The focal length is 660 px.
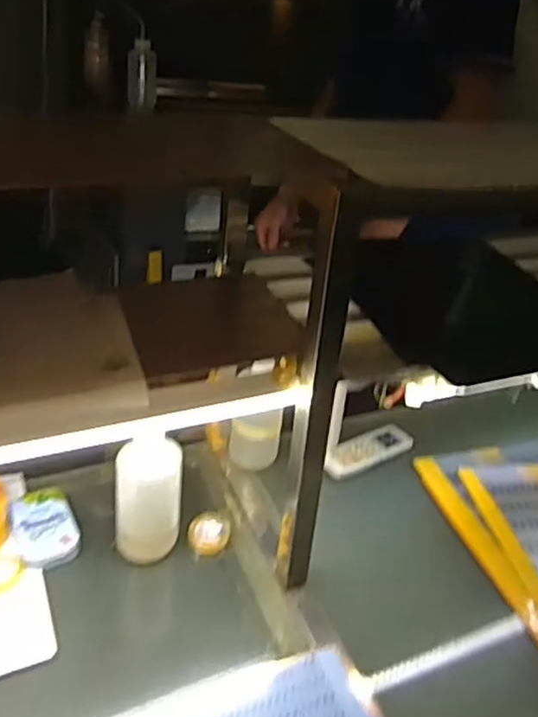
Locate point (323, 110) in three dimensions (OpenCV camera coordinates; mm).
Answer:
(121, -544, 1385)

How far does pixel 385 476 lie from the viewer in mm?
1087

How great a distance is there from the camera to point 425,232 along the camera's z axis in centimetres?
126.1

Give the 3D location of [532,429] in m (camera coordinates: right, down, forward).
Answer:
(0.642, 0.168, 1.603)

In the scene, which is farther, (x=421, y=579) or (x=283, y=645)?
(x=421, y=579)

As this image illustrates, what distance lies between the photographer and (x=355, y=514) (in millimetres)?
1092

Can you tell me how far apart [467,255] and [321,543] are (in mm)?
641

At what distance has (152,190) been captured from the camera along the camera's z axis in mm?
1891

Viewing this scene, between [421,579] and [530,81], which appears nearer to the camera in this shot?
[421,579]

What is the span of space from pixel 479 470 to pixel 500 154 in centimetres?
56.0

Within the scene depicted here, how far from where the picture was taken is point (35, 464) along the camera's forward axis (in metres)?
0.996

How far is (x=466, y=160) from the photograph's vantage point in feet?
3.850

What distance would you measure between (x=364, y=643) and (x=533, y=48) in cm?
192.5

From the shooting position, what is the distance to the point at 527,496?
105.8cm

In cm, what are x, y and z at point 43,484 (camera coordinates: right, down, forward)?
(-31.4, 17.1, 98.4)

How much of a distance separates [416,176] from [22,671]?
3.136ft

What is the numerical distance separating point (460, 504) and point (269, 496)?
28.6cm

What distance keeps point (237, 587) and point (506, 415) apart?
0.993 m

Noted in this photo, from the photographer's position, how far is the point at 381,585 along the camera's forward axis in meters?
1.069

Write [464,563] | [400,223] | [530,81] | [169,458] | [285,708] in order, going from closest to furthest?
[285,708]
[169,458]
[464,563]
[400,223]
[530,81]

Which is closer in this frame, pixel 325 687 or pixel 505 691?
pixel 325 687

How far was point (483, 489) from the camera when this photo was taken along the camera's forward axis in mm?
1027

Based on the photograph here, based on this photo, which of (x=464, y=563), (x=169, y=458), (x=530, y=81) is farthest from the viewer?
(x=530, y=81)
